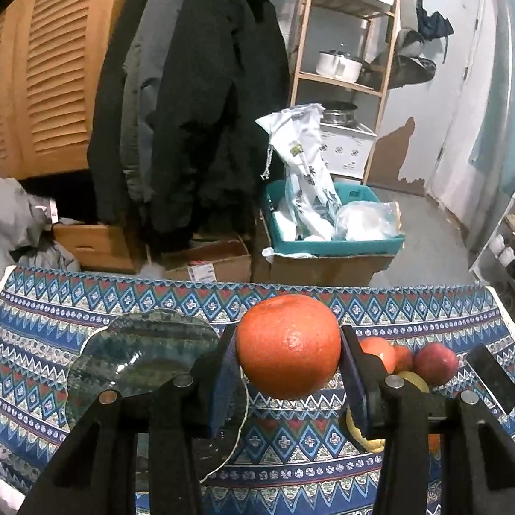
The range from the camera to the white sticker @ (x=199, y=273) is 74.1 cm.
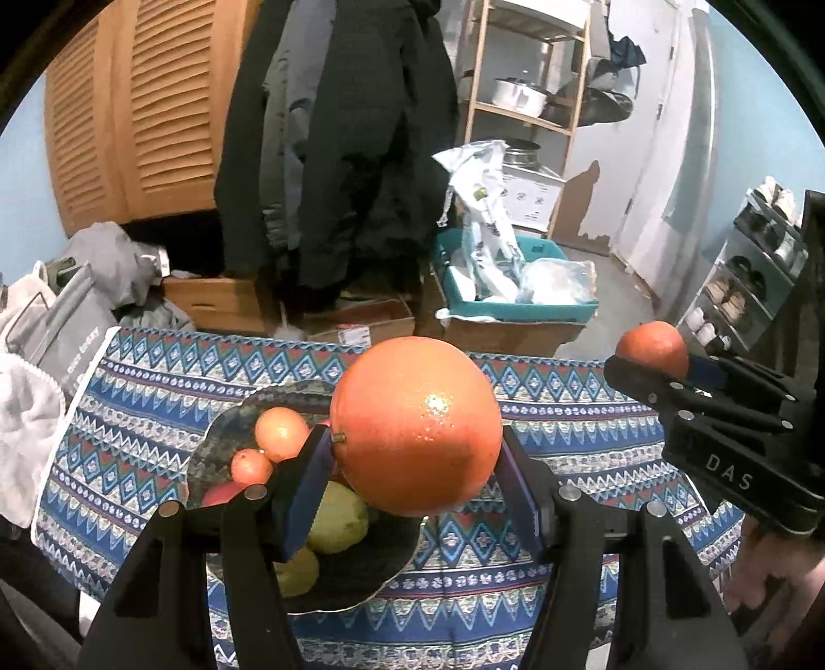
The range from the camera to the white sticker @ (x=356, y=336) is 76.1 cm.
